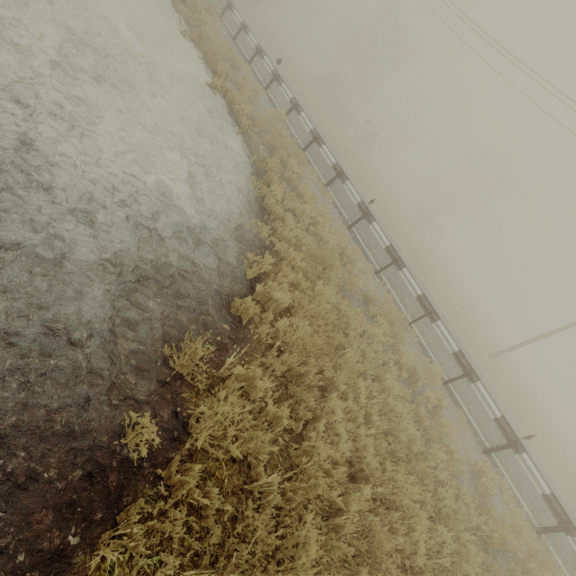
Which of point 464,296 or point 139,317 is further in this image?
point 464,296

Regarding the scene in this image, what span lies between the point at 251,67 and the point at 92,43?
9.97 metres

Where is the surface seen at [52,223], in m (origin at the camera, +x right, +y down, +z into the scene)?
(-2.51, -0.69, 3.07)

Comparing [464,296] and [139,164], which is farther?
[464,296]

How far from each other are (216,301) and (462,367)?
8.15m

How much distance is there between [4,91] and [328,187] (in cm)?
953

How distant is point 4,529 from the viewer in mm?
1737

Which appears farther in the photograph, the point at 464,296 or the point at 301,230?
the point at 464,296

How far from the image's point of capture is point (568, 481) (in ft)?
49.9

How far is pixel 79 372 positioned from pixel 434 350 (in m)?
9.89

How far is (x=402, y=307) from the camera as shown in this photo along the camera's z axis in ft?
32.2

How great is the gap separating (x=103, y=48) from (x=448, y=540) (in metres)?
10.8

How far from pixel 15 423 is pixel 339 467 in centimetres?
324

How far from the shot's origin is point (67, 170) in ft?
11.8

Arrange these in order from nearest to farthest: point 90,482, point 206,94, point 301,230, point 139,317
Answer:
point 90,482, point 139,317, point 301,230, point 206,94

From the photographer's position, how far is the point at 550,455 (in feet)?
49.6

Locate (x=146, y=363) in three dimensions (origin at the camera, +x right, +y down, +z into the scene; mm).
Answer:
(-1426, 756, 2896)

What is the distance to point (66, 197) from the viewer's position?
3.36m

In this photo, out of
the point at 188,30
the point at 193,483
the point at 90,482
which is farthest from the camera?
the point at 188,30

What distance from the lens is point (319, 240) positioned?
7.70 metres

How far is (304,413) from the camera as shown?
3795mm

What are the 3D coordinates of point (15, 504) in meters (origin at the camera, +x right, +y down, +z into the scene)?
(-1.72, 1.37, 1.82)

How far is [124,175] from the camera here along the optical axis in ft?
14.0
